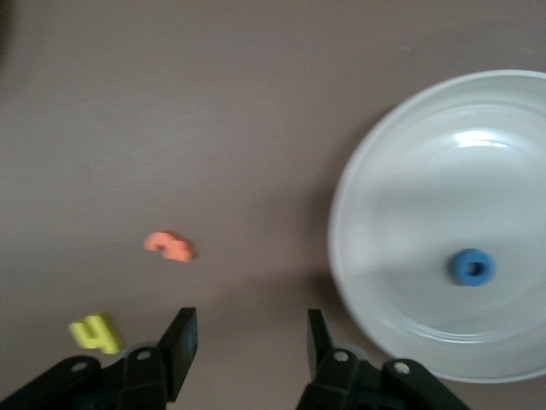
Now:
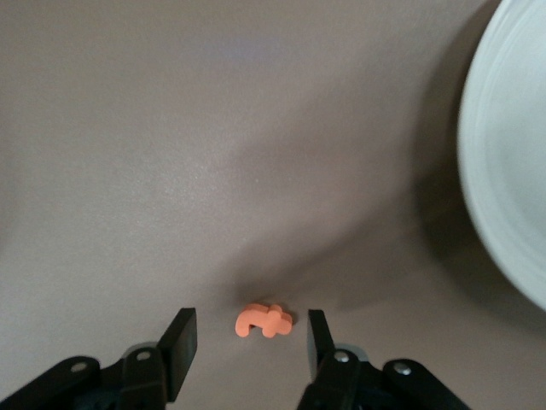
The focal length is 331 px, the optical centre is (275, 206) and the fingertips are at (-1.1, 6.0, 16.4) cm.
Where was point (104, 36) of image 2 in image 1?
out of view
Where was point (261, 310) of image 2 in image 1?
[170, 237]
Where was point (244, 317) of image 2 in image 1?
[155, 236]
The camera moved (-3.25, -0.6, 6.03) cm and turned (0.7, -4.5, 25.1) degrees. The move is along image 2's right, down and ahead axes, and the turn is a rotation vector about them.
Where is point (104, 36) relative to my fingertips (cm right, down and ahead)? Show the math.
In image 1: out of view, so can't triangulate
Depth by eye: about 17.1 cm
Right of the camera = (x - centre x) * depth / focal length = (104 - 275) * 17.1 / 331 = -8.8 cm
Down from the camera = (y - centre y) * depth / focal length = (36 - 206) * 17.1 / 331 = -8.8 cm
Offset = (right, down, depth) - fingertips = (-8.8, -8.8, 17.1) - (-1.1, 6.0, 16.4) = (-7.7, -14.8, 0.7) cm
If I closed now, would that point be between the fingertips? no
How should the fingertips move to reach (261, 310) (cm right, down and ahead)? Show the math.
In image 1: (170, 237)
Lens distortion: small
With the camera's turn undone = (170, 237) rotated by (-0.7, 4.5, -25.1) degrees = (220, 276)
Disparity in x = 220 - 261 = -41 px
Pixels from centre = 220 - 275 = -55 px
Depth = (focal length * move right - pixels from centre * move ahead) / disparity = (331 * (-3.25) - (-55) * 6.03) / (-41) = (-1075.75 - (-331.65)) / (-41) = -744.1 / (-41) = 18.1 cm
Right of the camera = (x - centre x) * depth / focal length = (261 - 275) * 18.1 / 331 = -0.8 cm
Down from the camera = (y - centre y) * depth / focal length = (310 - 206) * 18.1 / 331 = 5.7 cm
Offset = (right, down, depth) - fingertips = (-0.8, 5.7, 18.1) - (-1.1, 6.0, 16.4) = (0.3, -0.3, 1.7) cm
If I closed now, would that point be between the fingertips? no
